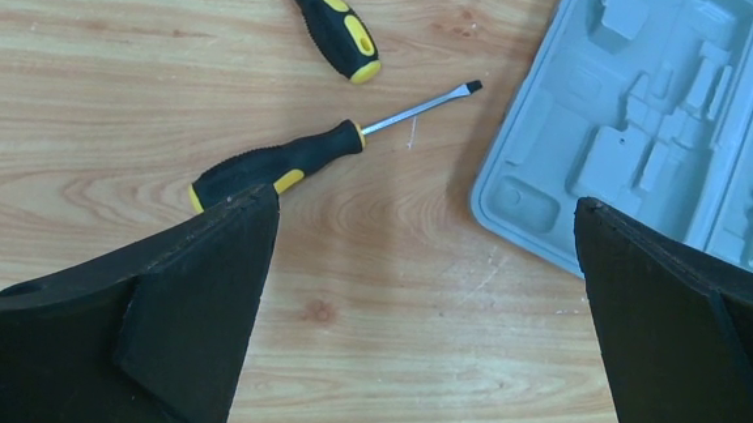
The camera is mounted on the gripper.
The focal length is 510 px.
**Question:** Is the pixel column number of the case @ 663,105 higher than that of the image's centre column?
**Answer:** Yes

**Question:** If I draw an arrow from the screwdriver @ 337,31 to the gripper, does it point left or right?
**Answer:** Right

